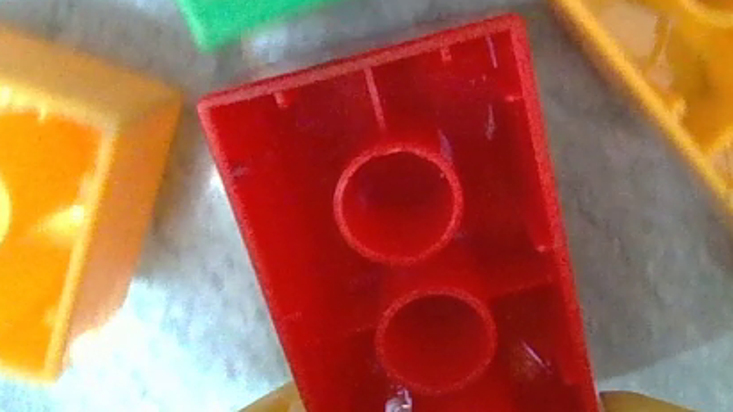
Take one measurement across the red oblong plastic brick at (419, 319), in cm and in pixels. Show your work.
True size ≈ 2.9 cm
Opposite edges: (288, 356), (572, 278)
Apparent size = √((572 − 288)² + (356 − 278)²) = 295 px
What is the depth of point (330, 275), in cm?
7.9
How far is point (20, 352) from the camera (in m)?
0.076
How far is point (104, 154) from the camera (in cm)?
7.0
